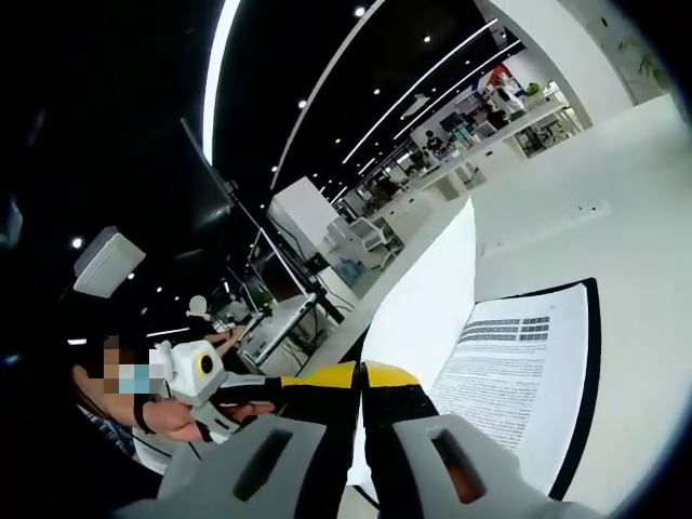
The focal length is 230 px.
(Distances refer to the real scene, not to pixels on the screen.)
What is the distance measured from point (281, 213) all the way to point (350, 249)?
179.4 cm

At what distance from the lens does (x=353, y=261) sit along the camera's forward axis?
426.5 cm

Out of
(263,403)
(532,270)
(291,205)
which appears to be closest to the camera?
(263,403)

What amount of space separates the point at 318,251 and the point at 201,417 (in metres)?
4.400

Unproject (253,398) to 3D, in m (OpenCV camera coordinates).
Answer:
(-0.131, 0.170, 0.233)

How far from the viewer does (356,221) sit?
352.2 centimetres

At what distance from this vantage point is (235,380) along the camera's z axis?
0.244 metres

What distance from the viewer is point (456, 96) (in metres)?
4.531

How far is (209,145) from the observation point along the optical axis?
172.7 cm

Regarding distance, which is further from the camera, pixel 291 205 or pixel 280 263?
pixel 291 205

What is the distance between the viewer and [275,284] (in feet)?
2.578

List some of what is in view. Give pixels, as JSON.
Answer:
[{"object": "sheet", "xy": [433, 302]}]

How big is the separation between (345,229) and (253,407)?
12.648 feet

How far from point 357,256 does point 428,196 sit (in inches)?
73.76

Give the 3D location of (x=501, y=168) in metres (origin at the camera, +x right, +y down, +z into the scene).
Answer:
(1.407, -0.942, 1.746)

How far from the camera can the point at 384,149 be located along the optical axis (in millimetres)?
5624

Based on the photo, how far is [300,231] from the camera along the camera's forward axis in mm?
4561

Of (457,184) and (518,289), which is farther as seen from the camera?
(457,184)
